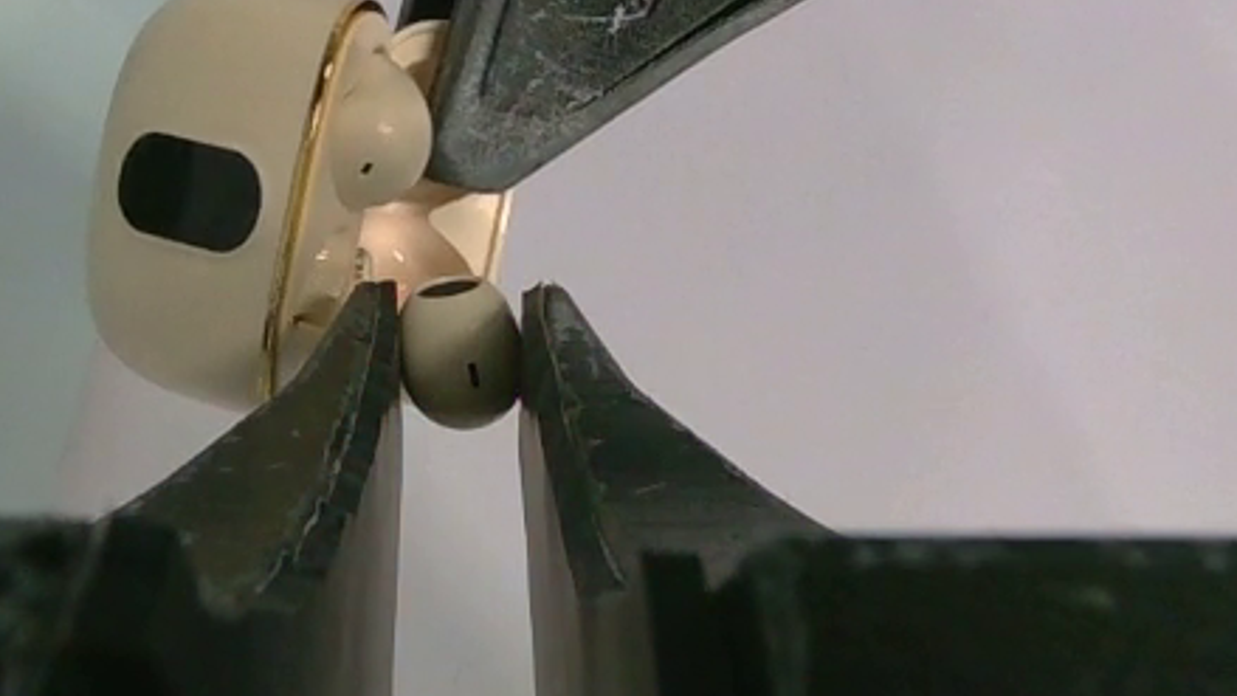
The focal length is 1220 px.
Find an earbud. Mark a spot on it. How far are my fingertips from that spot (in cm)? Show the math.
Where the fingertips would meet: at (462, 308), depth ≈ 14.9 cm
Earbud: at (460, 339), depth ≈ 13.9 cm
Forward = object depth − fingertip depth = 13.9 − 14.9 = -1.0 cm
Right of the fingertips ≈ 0.0 cm
Down from the fingertips ≈ 0.3 cm
Distance = √(forward² + right² + down²) = √((-1.0)² + 0.0² + 0.3²) = 1.0 cm
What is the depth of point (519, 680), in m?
0.588
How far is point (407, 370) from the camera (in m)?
0.139
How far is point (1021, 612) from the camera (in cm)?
3.3
